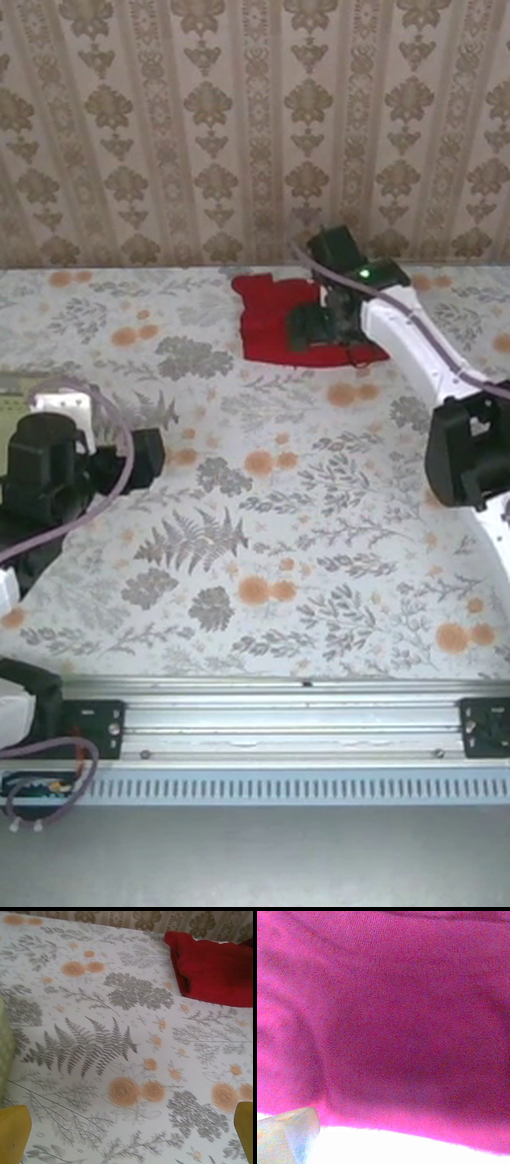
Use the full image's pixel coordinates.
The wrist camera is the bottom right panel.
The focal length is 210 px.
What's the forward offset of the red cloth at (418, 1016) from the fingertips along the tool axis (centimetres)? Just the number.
5.6
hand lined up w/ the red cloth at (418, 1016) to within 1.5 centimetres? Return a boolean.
false
